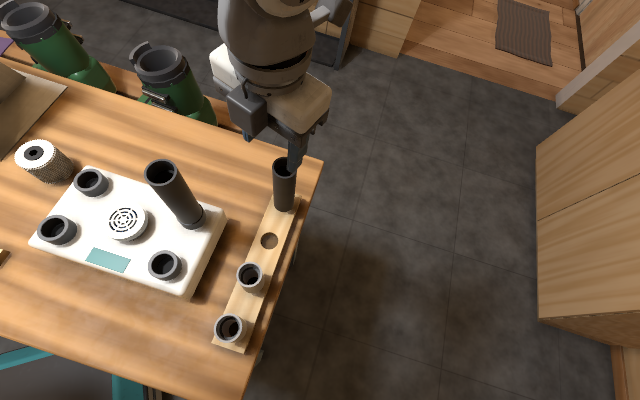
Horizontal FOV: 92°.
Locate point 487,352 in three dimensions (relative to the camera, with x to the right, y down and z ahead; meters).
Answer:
(0.700, 0.637, 1.287)

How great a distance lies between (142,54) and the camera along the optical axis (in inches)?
30.87

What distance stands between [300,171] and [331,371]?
3.023ft

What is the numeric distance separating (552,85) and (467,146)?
885mm

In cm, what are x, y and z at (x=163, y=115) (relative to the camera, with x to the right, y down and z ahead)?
(-32.5, -17.6, 64.0)

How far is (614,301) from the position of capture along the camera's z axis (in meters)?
1.007

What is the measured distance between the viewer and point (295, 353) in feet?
3.943

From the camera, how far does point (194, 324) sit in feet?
1.598

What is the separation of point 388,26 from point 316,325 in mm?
1666

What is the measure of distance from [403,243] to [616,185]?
808mm

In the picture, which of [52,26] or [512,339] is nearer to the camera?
[52,26]

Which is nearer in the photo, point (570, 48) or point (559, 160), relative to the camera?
point (559, 160)

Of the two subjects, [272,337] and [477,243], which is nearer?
[272,337]

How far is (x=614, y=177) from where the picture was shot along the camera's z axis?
115.1 centimetres

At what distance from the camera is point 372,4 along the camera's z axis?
171.1 cm

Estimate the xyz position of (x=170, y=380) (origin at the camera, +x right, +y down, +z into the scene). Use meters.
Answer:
(-0.220, 0.266, 0.453)

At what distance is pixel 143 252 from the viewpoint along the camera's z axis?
1.542 ft

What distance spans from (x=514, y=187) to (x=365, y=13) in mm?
1277

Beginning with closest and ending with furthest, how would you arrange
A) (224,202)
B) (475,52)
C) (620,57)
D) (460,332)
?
1. (224,202)
2. (460,332)
3. (620,57)
4. (475,52)

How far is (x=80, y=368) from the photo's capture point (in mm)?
880

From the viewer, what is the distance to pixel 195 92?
837 mm

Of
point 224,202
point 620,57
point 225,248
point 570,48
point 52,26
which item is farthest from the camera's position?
point 570,48

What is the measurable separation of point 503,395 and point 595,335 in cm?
46.0
